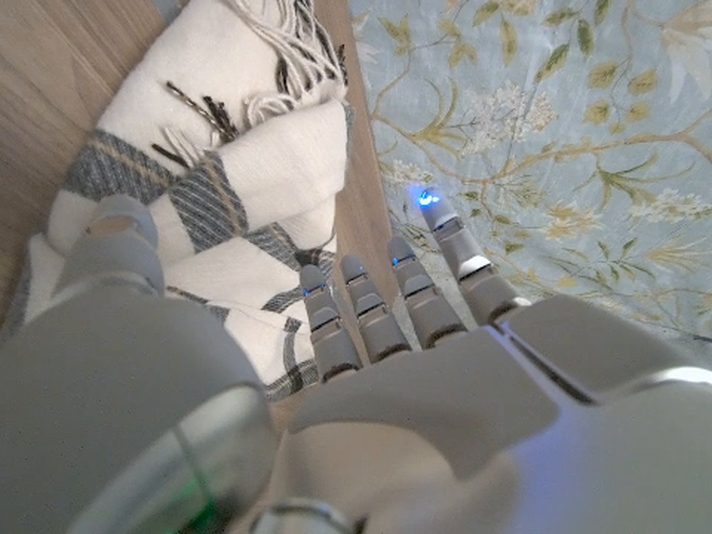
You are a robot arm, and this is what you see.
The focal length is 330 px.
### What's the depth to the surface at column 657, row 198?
Close to 502 millimeters.

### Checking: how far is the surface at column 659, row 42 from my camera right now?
Approximately 360 millimeters.

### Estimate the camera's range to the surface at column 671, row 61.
It's roughly 369 millimeters from the lens.

